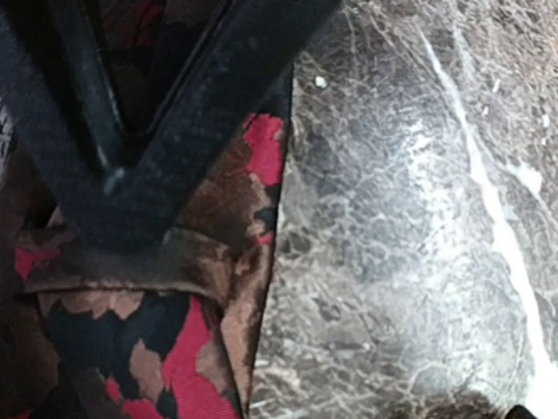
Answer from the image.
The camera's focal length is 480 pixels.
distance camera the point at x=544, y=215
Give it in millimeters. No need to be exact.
Approximately 112 mm.
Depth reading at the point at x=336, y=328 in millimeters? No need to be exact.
I'd estimate 105 mm.
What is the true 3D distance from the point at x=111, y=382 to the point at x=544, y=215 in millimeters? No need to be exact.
Roughly 109 mm in a straight line.
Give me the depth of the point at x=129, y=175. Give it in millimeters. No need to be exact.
About 71 mm.
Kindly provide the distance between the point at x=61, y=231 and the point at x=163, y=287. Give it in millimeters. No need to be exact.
About 25 mm apart.
